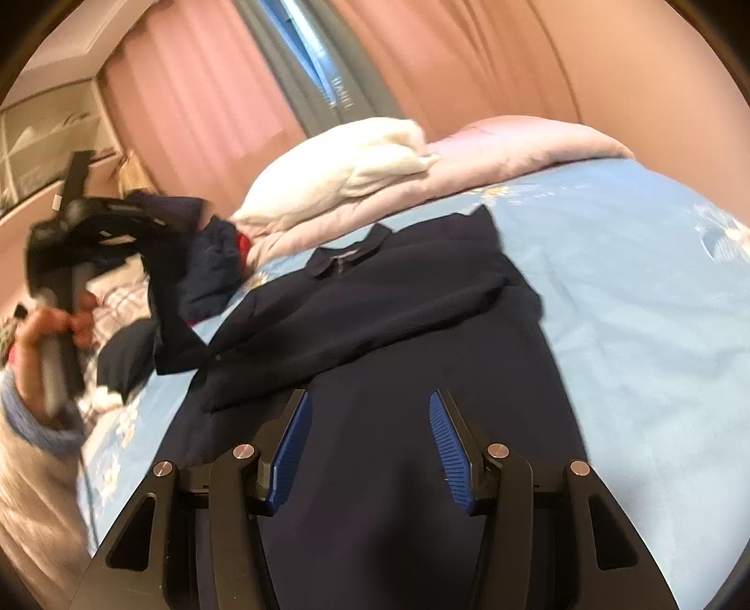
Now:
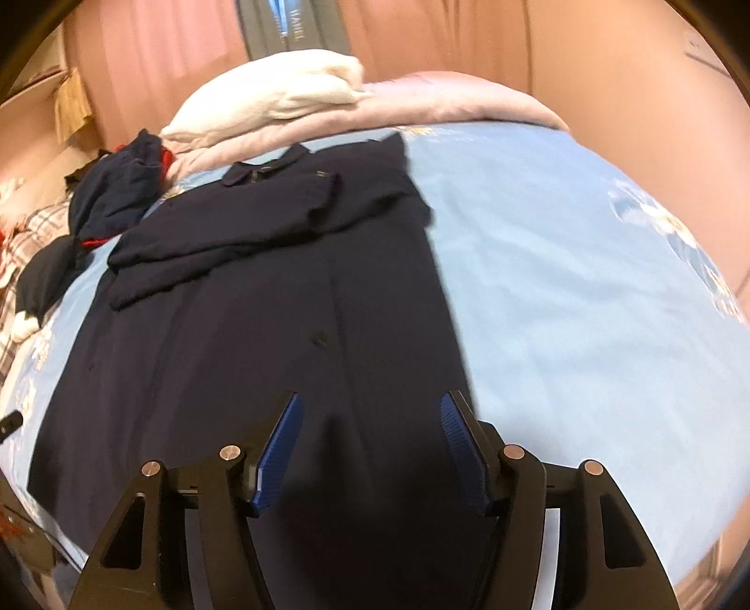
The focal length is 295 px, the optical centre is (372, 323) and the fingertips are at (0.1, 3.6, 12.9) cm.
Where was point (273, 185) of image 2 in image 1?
[364, 278]
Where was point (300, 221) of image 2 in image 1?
[402, 321]
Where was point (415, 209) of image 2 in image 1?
[524, 300]
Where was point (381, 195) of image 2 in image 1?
[486, 287]
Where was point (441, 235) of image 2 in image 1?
[556, 329]
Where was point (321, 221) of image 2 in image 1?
[424, 320]
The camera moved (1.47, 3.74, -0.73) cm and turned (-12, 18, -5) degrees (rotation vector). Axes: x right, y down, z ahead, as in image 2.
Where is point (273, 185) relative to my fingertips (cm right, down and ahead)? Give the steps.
Match in image 1: (364, 278)
Lens distortion: too large to triangulate
Depth by eye ≈ 26.2 cm
Right of the camera ≈ -10.0 cm
Down from the camera ≈ -13.9 cm
Offset = (right, down, depth) − fingertips = (-10.0, -13.9, 26.2) − (0.1, 3.6, 12.9) = (-10.1, -17.5, 13.3) cm
Between the fingers? no
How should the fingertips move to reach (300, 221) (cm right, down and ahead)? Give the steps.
Match in image 1: (402, 321)
Lens distortion: too large to triangulate
Depth by eye ≈ 23.0 cm
Right of the camera ≈ -5.9 cm
Down from the camera ≈ -8.5 cm
Offset = (right, down, depth) − fingertips = (-5.9, -8.5, 23.0) − (0.1, 3.6, 12.9) = (-6.0, -12.1, 10.1) cm
Between the fingers? no
